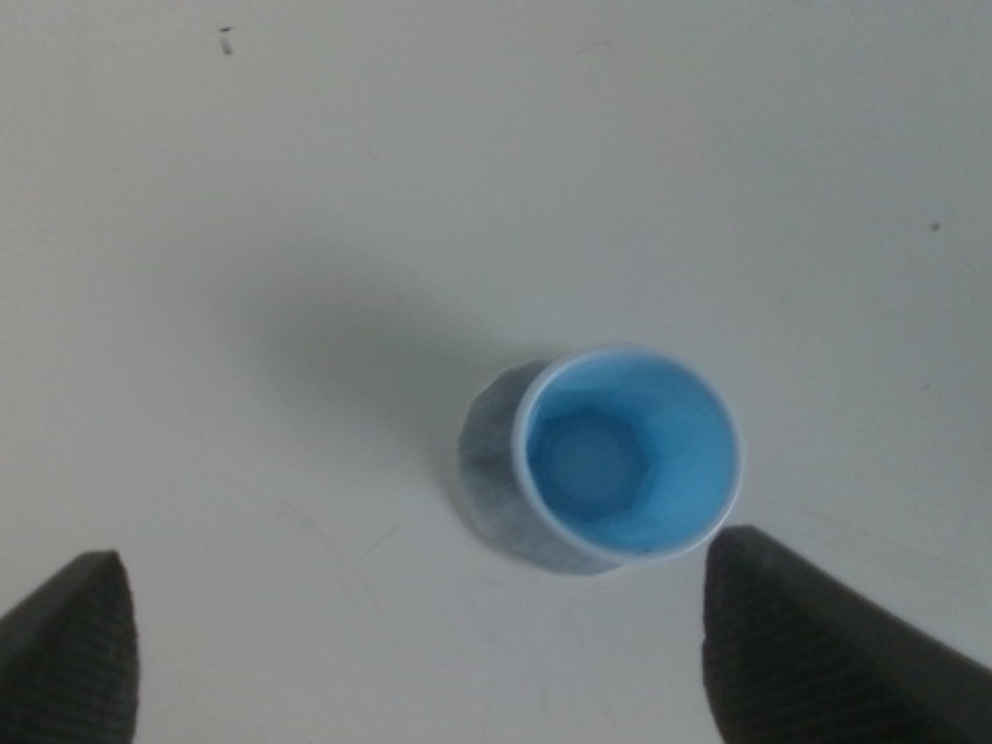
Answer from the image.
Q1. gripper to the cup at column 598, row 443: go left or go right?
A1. From what I can see, right.

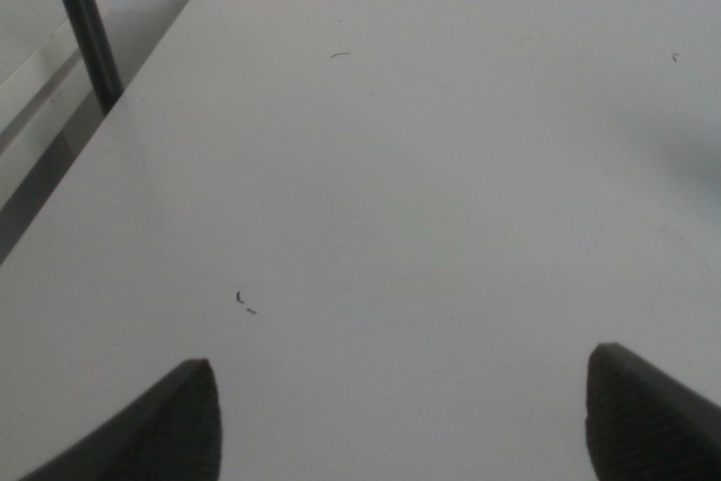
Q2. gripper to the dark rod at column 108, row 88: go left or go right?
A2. From what I can see, left.

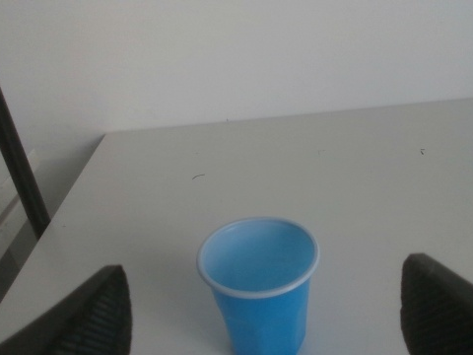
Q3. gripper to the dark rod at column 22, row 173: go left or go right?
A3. From what I can see, left.

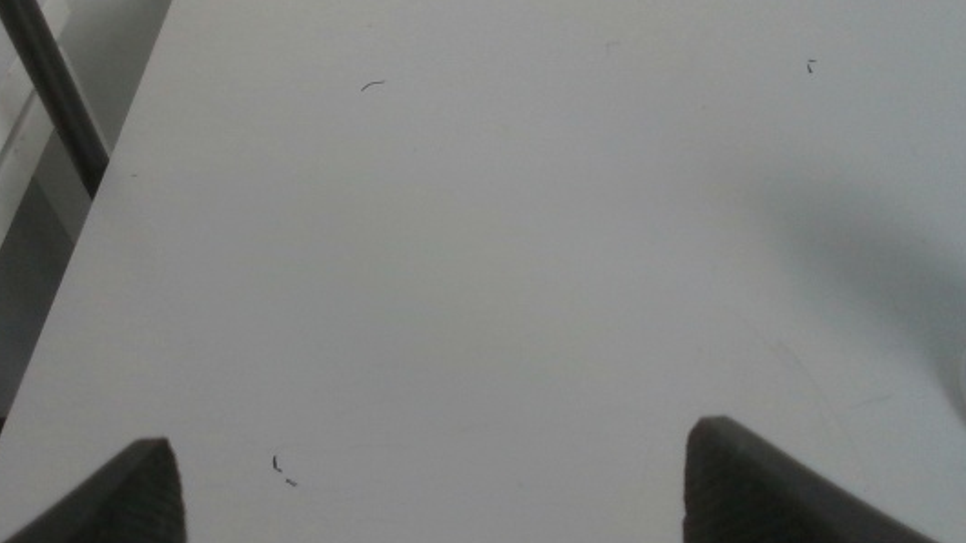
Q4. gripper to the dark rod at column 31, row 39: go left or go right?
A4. From what I can see, left.

